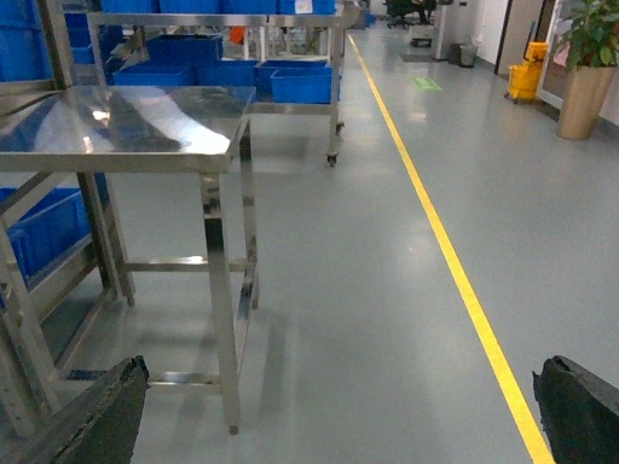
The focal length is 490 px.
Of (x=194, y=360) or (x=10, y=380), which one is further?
(x=194, y=360)

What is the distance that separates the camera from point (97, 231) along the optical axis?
1610mm

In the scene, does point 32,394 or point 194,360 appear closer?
point 32,394

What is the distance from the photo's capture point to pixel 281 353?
5.120 feet

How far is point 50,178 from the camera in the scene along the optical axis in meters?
1.179

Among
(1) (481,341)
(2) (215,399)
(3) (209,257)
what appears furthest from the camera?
(1) (481,341)

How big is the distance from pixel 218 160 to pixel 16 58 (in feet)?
2.609

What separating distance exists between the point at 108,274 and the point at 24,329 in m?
0.625

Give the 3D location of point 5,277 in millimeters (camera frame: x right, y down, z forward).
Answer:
(-654, 98, 1015)

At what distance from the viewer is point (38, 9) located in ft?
4.326

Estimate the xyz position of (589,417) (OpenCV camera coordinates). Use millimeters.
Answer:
(49, 33, 84)

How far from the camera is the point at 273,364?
4.959 feet

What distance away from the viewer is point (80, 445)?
7.1 centimetres

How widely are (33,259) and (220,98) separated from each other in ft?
2.449

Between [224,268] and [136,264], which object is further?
[136,264]

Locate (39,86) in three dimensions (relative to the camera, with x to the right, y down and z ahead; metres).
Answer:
(-0.747, -0.402, 1.338)

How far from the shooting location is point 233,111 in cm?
116.8

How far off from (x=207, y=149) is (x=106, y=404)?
0.871m

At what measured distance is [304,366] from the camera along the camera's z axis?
4.953 feet

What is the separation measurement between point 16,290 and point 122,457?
1.136 metres

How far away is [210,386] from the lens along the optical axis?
1.170 meters

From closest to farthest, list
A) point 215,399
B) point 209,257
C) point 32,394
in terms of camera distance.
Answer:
point 209,257
point 32,394
point 215,399

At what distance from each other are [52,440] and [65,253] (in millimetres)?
1721
